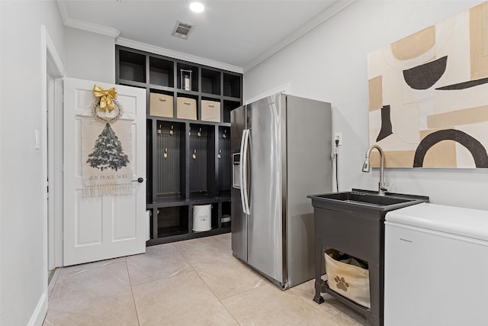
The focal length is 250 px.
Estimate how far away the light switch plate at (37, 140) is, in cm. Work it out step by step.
Edge pixels: (37, 129), (37, 149)
Physical span ≈ 14.2 cm
Span in pixels = 149 − 129 = 20 px
Distance from the camera = focal length × physical span ÷ span in pixels = 250 × 14.2 ÷ 20 = 177.5 cm
